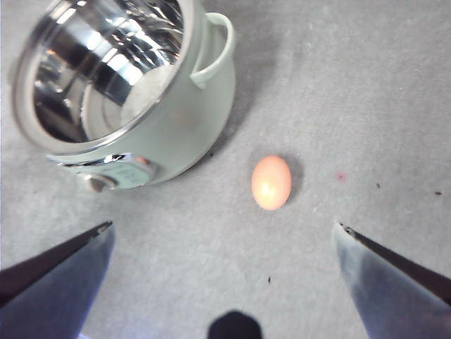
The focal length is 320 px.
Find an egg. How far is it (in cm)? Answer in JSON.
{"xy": [271, 182], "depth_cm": 32.9}
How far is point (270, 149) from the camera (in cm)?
38.1
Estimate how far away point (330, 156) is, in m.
0.352
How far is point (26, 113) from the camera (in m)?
0.352
